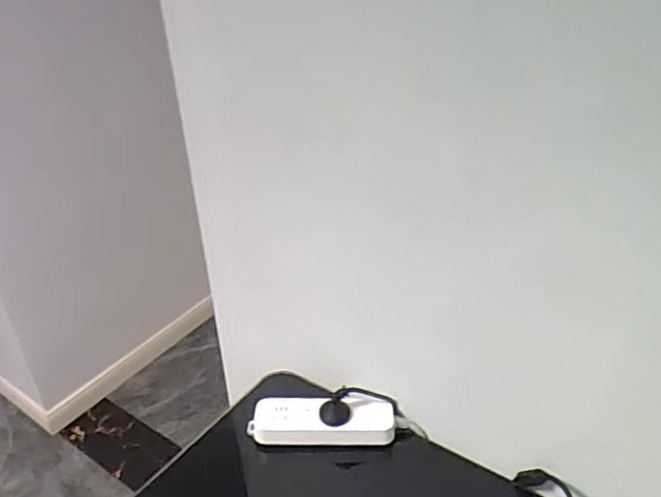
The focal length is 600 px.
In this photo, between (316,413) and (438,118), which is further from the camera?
(316,413)

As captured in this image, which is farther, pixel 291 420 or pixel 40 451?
pixel 40 451

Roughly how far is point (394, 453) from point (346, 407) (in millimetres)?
84

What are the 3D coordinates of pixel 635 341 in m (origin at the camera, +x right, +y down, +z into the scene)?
(0.267, 0.081, 0.522)

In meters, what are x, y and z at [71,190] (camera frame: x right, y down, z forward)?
(-0.606, -0.136, 1.395)

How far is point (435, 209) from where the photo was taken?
39.5 cm

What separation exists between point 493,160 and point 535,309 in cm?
25.6

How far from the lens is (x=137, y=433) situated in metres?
1.895

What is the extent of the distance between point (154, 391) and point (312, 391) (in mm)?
1320

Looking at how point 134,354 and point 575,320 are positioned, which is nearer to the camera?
point 575,320

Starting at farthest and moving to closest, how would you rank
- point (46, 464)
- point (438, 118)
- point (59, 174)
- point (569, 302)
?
point (46, 464) → point (59, 174) → point (569, 302) → point (438, 118)

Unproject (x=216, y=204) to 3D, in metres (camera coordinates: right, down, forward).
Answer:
(-0.166, -0.064, 0.869)

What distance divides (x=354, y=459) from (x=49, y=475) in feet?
4.646

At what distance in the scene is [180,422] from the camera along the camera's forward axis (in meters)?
1.914

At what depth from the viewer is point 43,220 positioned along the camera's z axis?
1.503 metres

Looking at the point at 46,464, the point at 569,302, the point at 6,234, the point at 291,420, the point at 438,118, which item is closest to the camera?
the point at 438,118

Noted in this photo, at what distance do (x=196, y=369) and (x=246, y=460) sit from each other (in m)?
1.281

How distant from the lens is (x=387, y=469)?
690mm

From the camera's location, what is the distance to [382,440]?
2.383 ft

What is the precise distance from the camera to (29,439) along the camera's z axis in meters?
1.933

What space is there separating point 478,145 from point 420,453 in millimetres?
510

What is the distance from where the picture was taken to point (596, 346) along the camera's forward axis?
1.774ft

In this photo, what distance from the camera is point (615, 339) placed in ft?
1.725
